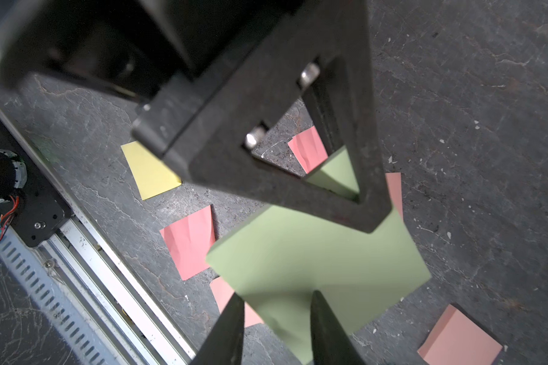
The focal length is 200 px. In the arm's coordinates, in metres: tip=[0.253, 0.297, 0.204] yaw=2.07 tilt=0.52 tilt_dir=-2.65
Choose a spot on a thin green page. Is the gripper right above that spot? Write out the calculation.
Thin green page: at (289, 254)
Spot straight below the gripper: (281, 299)
Offset right in the image ≈ 0.003 m
Offset up in the image ≈ 0.022 m
Image right, in the arm's axes = (cos(yaw), sin(yaw)) = (cos(2.07), sin(2.07)) = (-0.479, 0.878)
Image up, in the arm's axes = (-sin(yaw), cos(yaw)) = (-0.878, -0.479)
Move = offset right * image right + offset up * image up = 0.003 * (-0.479, 0.878) + 0.022 * (-0.878, -0.479) = (-0.021, -0.008) m
New position = tip + move = (0.253, 0.297) + (-0.021, -0.008) = (0.232, 0.289) m
Length of the move = sqrt((-0.021)^2 + (-0.008)^2) = 0.022 m
Lined up (within 0.02 m)? 0.022 >= 0.02, so no
